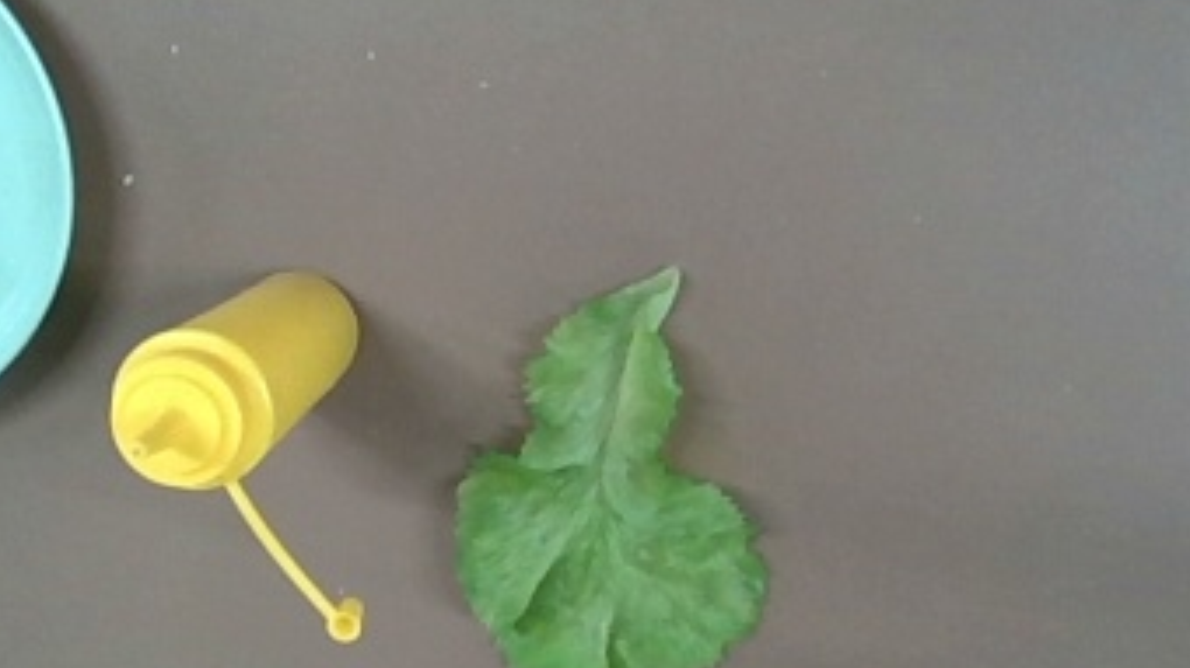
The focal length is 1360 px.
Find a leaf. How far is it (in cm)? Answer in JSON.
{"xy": [610, 571], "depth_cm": 52.5}
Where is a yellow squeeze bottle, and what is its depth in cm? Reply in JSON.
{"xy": [208, 396], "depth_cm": 37.6}
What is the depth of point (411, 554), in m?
0.54
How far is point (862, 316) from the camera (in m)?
0.50
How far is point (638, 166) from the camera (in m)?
0.50
